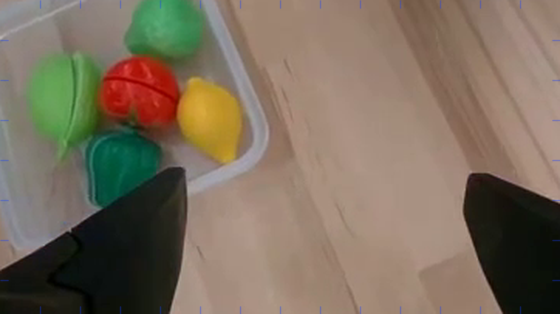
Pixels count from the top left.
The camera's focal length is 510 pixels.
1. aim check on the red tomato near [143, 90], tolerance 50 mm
No
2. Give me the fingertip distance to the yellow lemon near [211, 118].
Roughly 233 mm
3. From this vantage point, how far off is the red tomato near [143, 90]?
Roughly 328 mm
